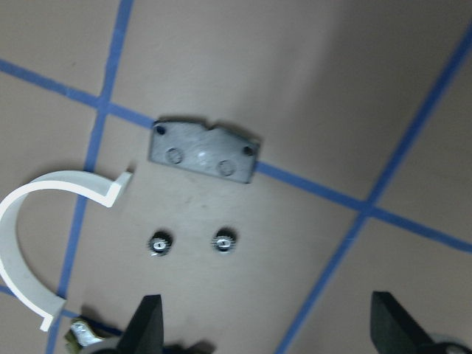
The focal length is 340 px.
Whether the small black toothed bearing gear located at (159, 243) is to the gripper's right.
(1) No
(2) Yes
1
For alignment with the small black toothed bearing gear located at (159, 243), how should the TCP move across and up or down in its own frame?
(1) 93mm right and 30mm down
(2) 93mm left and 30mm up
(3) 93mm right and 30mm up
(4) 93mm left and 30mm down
4
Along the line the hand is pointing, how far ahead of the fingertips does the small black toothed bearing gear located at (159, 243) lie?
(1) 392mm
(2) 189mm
2
